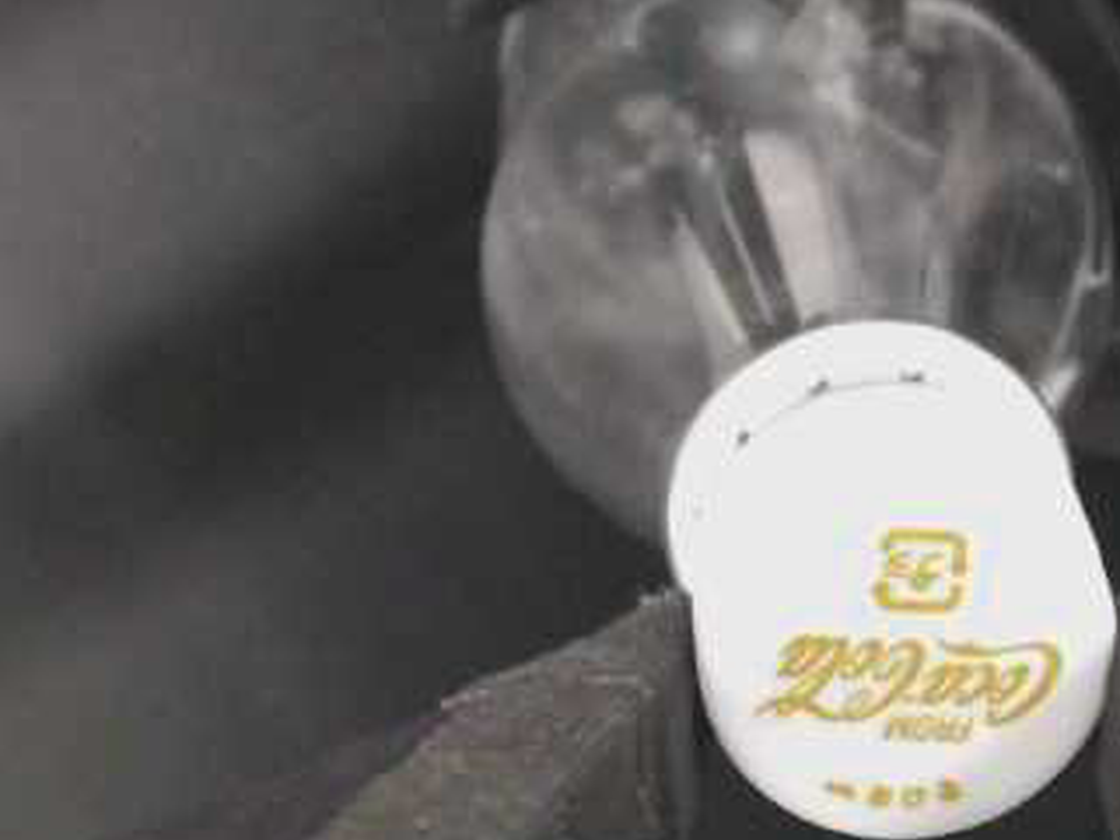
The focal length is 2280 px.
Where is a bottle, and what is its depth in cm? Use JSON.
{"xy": [799, 218], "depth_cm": 21.7}
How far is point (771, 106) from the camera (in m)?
0.221
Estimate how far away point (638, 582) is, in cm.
35.5
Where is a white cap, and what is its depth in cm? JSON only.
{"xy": [883, 551], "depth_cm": 15.6}
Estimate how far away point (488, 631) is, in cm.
35.7
